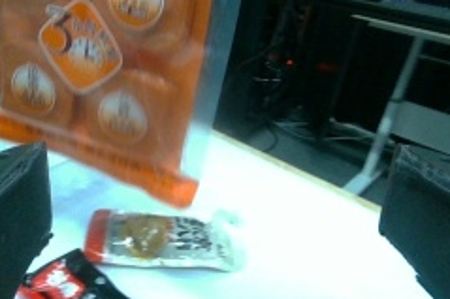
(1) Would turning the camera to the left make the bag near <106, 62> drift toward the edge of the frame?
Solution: No.
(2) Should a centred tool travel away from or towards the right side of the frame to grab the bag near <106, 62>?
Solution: Away from.
